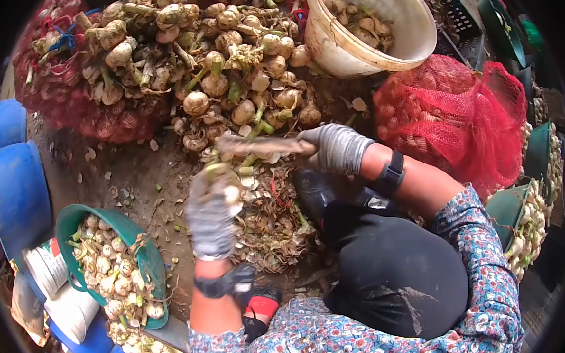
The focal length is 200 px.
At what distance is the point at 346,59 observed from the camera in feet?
1.06

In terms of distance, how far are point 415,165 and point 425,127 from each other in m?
0.14

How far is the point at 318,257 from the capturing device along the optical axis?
0.58 m

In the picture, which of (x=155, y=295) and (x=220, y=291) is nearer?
(x=220, y=291)

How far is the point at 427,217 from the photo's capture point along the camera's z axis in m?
0.25

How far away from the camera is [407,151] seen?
1.173ft

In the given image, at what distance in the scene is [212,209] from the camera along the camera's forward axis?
0.26m

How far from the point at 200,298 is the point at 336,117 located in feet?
1.68

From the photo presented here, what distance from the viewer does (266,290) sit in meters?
0.59

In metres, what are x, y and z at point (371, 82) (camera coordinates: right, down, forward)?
(0.261, -0.277, 0.488)

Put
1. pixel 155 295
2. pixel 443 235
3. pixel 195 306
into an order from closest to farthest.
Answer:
pixel 443 235, pixel 195 306, pixel 155 295

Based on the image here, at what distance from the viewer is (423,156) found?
0.35 metres

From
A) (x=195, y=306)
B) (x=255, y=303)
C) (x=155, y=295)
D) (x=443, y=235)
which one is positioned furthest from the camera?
(x=255, y=303)

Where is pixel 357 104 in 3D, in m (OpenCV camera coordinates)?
(0.208, -0.199, 0.496)

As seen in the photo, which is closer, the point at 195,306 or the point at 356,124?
the point at 195,306

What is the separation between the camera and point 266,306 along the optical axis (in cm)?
51.9

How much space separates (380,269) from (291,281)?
1.699 feet

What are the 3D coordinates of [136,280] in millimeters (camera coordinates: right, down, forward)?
(-401, 283, 376)

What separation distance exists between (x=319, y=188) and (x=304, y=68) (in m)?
0.33

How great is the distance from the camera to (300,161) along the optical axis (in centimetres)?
34.4

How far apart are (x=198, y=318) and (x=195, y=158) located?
399 mm

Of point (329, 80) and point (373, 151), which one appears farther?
point (329, 80)

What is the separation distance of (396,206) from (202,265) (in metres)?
0.32
